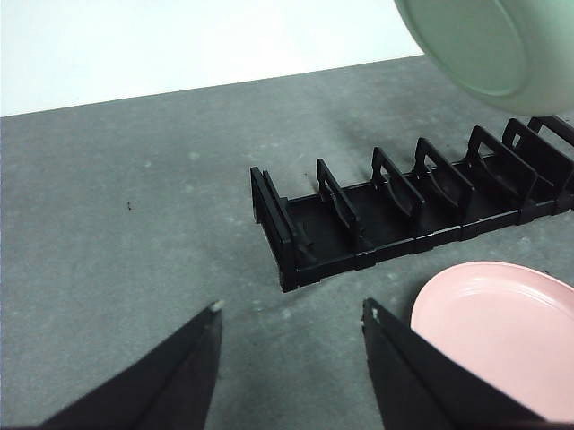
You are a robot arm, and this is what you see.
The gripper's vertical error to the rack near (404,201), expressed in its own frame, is 0.076 meters down.
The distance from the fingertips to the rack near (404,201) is 0.367 meters.
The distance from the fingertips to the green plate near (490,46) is 0.222 meters.
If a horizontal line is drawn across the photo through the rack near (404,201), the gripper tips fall below it.
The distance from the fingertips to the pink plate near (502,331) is 0.339 meters.
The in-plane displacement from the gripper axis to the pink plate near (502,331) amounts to 0.196 meters right and 0.168 meters down.
